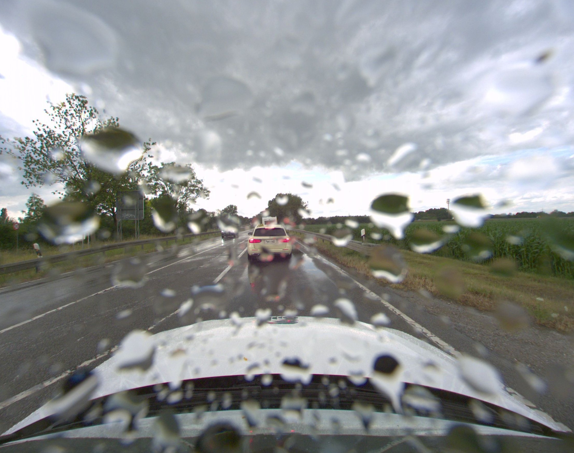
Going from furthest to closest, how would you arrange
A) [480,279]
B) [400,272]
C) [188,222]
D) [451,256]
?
[188,222], [451,256], [480,279], [400,272]

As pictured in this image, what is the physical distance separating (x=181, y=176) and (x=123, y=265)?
2959cm

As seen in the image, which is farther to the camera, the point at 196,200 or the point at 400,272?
the point at 196,200

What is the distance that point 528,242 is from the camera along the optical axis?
10687 millimetres

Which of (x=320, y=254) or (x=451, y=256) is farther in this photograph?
(x=451, y=256)

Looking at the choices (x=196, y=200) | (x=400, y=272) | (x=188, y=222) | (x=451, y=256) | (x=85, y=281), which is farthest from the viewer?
(x=188, y=222)

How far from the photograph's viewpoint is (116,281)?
685cm

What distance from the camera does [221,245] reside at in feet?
61.7

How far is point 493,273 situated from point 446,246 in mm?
6530

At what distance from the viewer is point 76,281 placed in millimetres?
7157

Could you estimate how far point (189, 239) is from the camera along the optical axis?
26732mm

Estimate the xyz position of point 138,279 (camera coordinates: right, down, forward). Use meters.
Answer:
(-4.36, 1.52, 7.13)

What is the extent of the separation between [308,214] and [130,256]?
6418cm

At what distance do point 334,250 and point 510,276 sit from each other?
238 inches

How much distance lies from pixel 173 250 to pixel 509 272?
53.8 feet

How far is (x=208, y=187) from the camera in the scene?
36.6 meters

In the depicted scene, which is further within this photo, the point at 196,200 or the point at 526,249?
the point at 196,200

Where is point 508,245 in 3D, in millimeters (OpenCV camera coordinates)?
(9621, 815, 11502)

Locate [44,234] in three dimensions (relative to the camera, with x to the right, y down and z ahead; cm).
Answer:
(-3003, 96, 2925)

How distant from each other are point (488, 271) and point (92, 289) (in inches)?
530

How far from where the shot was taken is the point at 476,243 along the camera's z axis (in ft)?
42.2

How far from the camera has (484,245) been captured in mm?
12721

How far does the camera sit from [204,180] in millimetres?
39010
